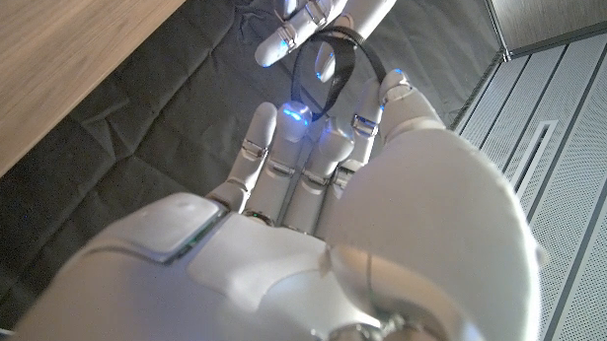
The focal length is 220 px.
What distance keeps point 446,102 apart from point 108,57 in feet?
3.335

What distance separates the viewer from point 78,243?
458 mm

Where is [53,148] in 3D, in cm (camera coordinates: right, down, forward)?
(-47.4, -3.8, 43.5)

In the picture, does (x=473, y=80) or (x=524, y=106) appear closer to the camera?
(x=473, y=80)

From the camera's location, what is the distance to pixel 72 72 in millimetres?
343

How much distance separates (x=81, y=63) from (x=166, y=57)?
17.7cm

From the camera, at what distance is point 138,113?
48.6cm

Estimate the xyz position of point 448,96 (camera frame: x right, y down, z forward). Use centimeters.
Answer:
(57.6, -27.2, 86.1)

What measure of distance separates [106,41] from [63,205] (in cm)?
31.2

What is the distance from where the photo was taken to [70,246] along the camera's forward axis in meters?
0.453

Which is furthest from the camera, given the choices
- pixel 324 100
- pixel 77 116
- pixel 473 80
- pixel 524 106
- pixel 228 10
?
pixel 524 106

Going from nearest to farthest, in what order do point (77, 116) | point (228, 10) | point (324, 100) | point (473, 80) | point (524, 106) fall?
point (77, 116) → point (228, 10) → point (324, 100) → point (473, 80) → point (524, 106)

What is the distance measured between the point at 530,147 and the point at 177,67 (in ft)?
6.301

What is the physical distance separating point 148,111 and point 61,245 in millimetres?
297

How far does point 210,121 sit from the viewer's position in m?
0.542

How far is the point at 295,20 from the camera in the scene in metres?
0.162

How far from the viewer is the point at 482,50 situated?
918 mm

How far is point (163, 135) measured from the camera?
50.7cm

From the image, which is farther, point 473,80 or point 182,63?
point 473,80

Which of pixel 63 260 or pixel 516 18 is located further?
pixel 516 18

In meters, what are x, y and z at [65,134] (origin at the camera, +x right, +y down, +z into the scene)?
(-0.457, -0.063, 0.441)

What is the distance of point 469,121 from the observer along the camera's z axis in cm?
182.0

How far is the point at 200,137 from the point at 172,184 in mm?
121
